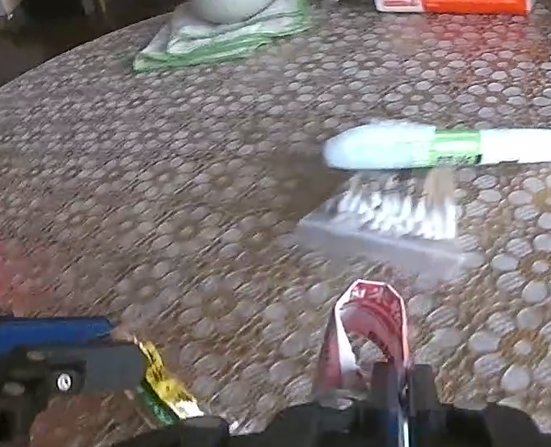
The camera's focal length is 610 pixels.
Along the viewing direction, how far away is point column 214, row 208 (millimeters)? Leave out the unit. 360
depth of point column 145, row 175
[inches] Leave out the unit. 16.2
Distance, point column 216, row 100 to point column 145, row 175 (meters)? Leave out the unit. 0.090
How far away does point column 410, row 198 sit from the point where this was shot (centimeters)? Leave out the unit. 28.3
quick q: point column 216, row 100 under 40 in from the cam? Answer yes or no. Yes
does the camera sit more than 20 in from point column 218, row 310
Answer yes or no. No
